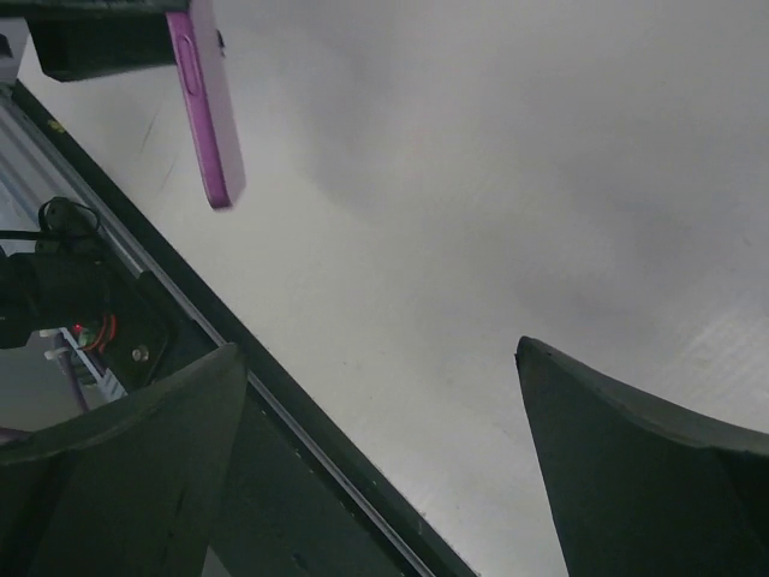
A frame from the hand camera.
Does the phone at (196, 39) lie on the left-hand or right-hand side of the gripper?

It's left for the phone at (196, 39).

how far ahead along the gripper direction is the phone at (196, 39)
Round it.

Looks like 8 centimeters.

